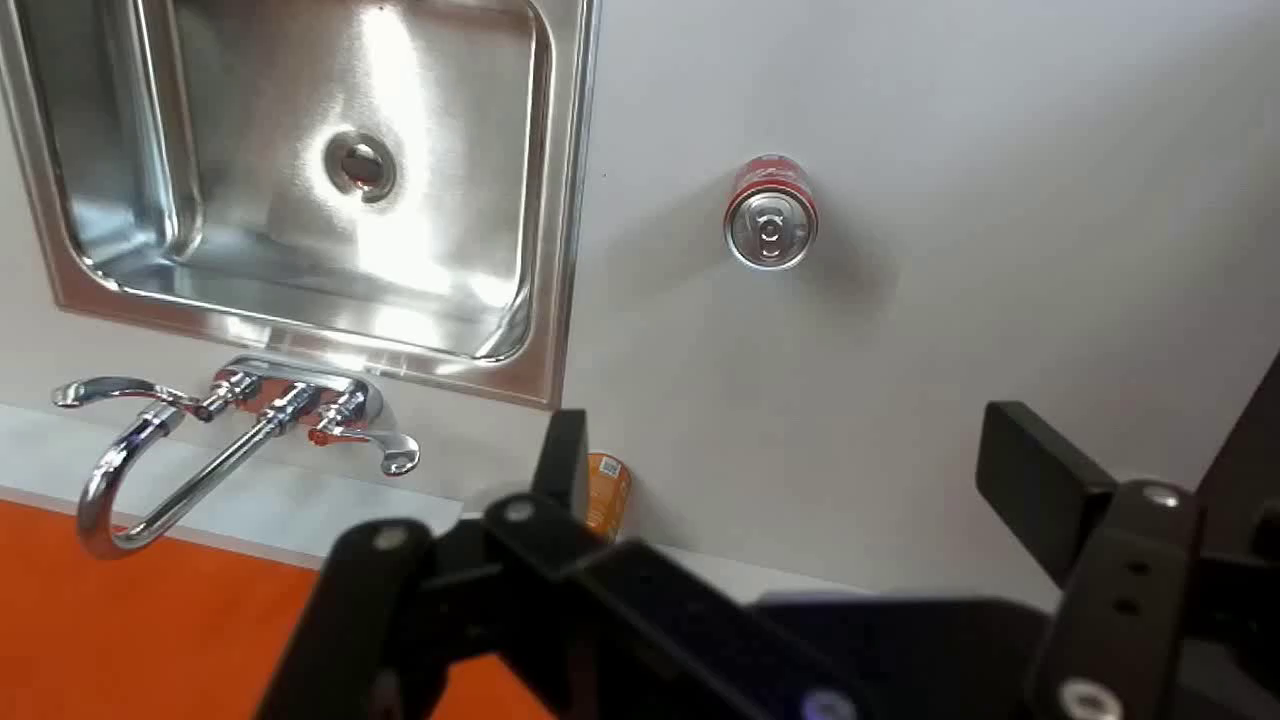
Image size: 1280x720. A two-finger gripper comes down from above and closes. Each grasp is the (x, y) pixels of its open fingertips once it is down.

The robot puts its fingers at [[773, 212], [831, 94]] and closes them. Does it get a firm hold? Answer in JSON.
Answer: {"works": false, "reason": "finger_hits_object"}

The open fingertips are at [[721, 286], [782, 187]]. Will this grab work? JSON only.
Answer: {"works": false, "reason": "finger_hits_object"}

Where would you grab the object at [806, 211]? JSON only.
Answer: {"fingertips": [[710, 214], [833, 213]]}

